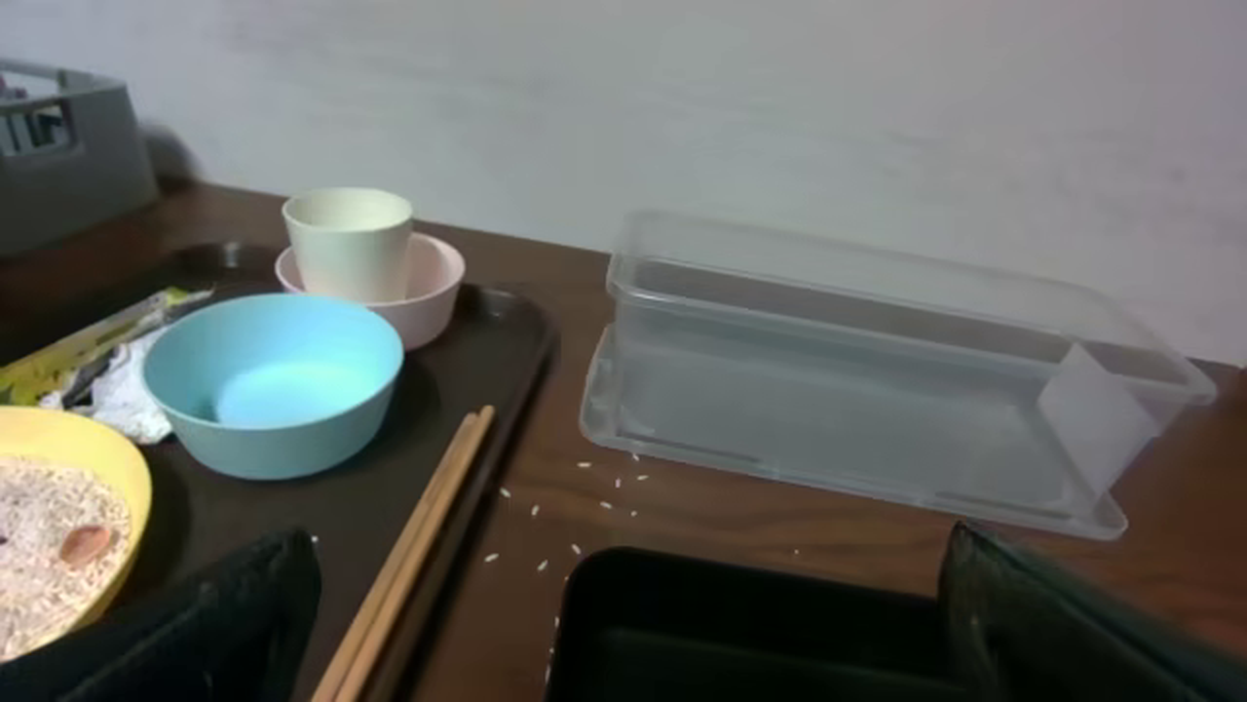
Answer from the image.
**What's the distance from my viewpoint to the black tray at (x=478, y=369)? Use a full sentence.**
In this image, the depth of the black tray at (x=478, y=369) is roughly 16.4 in.

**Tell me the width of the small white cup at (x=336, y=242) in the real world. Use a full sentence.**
The breadth of the small white cup at (x=336, y=242) is about 2.5 in.

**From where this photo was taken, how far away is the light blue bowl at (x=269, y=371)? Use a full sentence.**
The camera sees the light blue bowl at (x=269, y=371) at a depth of 14.1 in.

